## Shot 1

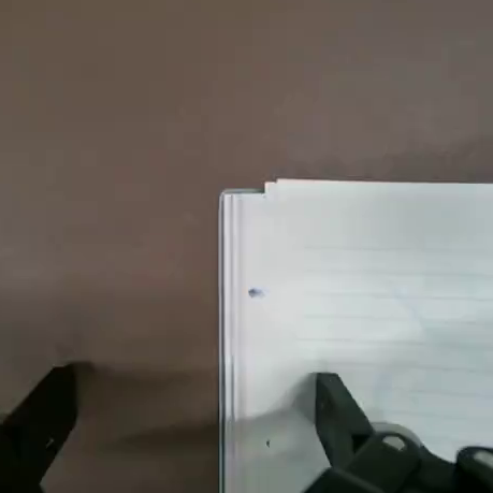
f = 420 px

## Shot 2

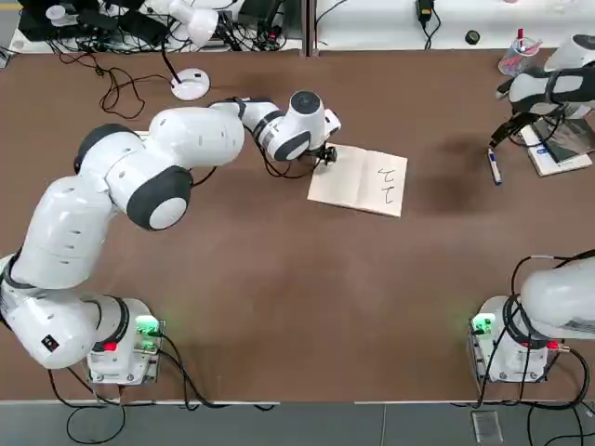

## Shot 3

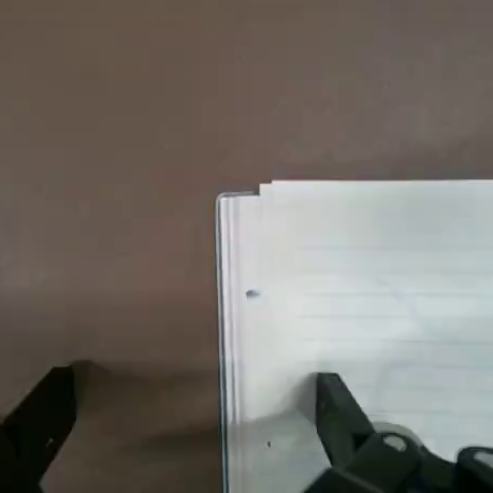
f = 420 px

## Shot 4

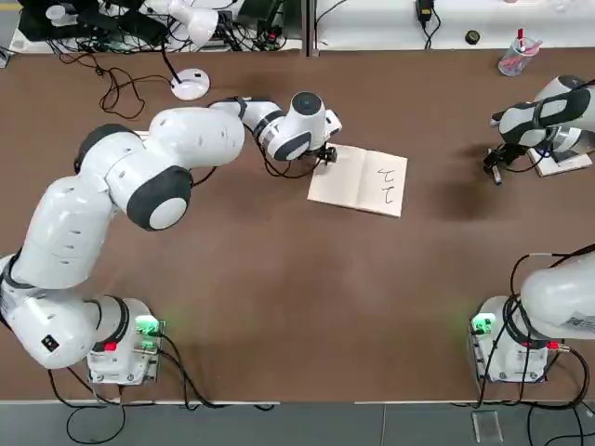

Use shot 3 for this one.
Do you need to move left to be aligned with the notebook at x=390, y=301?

no

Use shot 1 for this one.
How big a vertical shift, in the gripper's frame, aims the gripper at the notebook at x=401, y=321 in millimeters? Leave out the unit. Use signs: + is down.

-25

